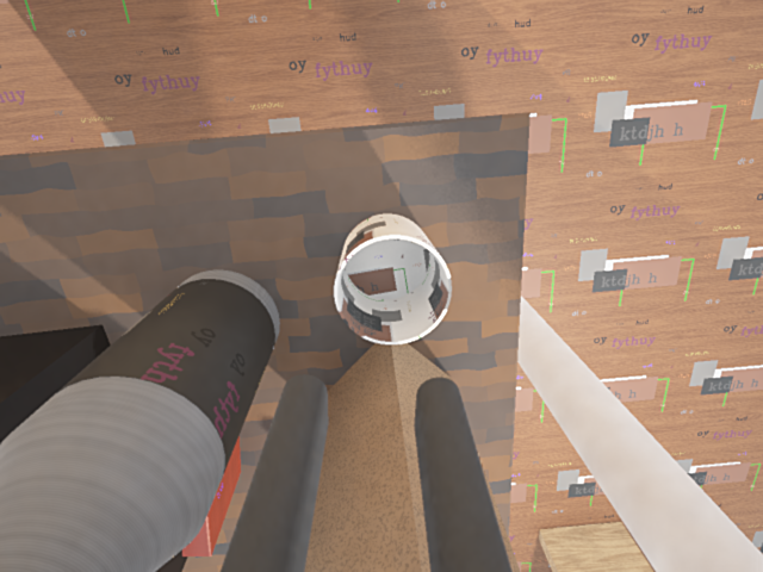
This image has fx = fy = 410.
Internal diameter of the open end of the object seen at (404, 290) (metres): 0.051 meters
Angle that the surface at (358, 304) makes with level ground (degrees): 88°
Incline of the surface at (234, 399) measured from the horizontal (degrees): 90°
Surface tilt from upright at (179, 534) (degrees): 28°
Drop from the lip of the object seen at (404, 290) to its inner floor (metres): 0.050 meters
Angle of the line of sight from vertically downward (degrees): 21°
